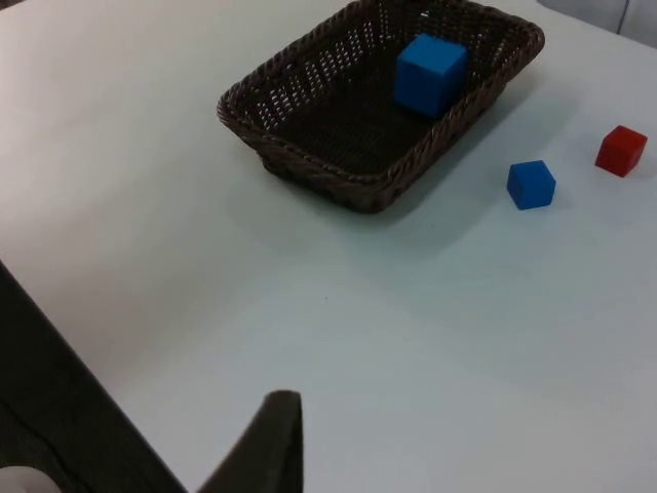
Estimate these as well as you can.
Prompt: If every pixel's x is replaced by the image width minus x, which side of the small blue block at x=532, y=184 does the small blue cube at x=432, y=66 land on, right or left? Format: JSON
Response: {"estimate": "right"}

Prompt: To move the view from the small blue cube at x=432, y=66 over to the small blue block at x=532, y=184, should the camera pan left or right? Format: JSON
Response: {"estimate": "right"}

